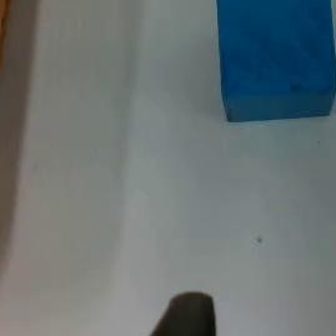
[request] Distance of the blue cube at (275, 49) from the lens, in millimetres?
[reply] 317 millimetres
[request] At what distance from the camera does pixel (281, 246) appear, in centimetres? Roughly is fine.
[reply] 35 centimetres
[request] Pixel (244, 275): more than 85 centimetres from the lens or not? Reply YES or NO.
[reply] NO
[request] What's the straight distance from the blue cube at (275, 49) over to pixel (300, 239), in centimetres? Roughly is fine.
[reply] 9 centimetres
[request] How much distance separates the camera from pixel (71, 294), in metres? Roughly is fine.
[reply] 0.36 metres
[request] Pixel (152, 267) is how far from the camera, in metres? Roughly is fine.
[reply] 0.36 metres
